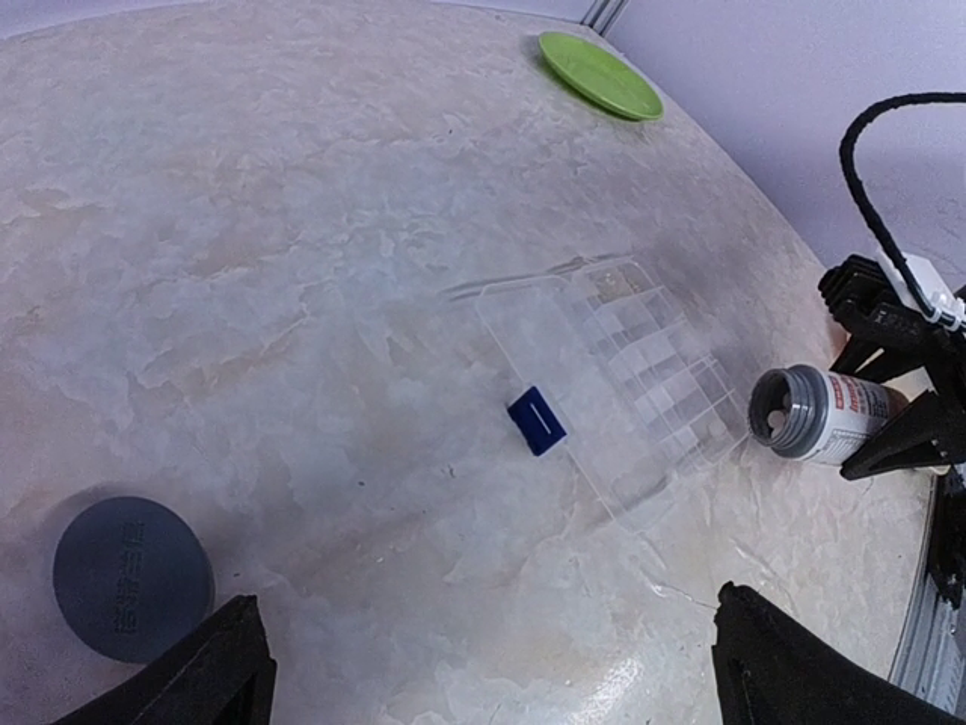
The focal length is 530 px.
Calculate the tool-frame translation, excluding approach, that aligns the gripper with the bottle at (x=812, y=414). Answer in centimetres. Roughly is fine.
The gripper should go 17 cm right and 4 cm down.
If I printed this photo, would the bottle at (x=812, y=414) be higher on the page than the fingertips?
Yes.
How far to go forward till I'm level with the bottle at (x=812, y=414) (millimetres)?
Something like 138 mm.
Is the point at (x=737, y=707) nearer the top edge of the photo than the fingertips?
No.
